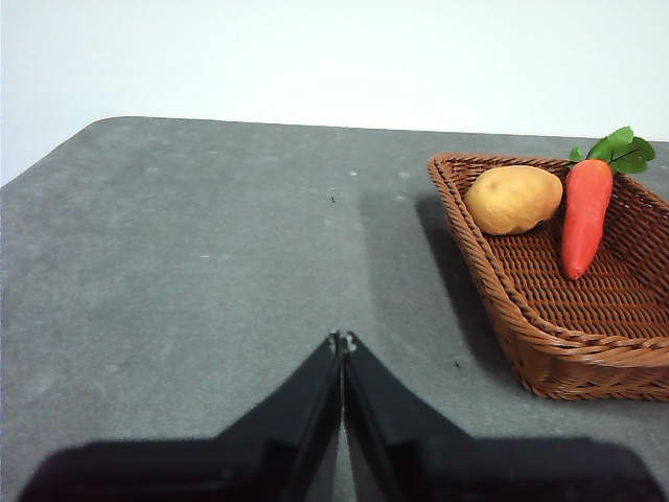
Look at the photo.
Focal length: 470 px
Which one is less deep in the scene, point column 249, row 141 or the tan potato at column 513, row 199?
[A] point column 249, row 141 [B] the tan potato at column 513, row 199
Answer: B
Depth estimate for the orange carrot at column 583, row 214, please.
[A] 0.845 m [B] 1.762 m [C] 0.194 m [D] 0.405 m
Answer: D
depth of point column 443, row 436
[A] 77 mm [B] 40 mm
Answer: A
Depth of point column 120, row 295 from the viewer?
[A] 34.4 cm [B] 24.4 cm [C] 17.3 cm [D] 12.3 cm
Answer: A
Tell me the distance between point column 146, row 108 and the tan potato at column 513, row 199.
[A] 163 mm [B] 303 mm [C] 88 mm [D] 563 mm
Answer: D
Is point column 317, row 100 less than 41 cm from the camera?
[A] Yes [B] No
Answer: B
